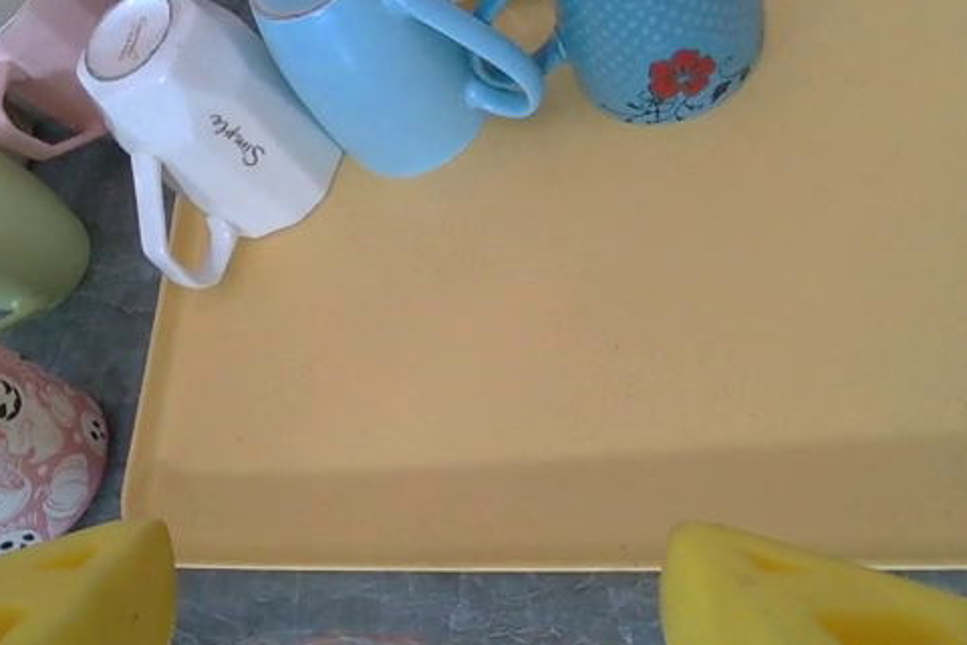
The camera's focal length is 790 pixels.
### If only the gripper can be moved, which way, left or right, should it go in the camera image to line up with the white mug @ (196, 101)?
Left

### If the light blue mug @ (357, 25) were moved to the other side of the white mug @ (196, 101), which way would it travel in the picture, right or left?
Left

